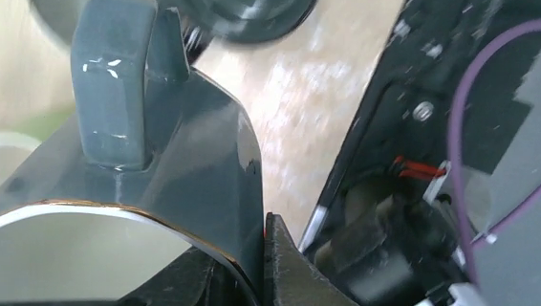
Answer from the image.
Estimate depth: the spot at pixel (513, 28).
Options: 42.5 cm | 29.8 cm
29.8 cm
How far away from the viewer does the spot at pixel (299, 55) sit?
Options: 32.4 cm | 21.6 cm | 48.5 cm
32.4 cm
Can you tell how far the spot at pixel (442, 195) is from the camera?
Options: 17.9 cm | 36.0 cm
36.0 cm
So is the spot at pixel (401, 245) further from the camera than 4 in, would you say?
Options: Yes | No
Yes
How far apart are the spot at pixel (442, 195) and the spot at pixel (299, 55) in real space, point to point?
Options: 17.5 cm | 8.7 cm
17.5 cm
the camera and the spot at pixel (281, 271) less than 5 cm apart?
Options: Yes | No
No
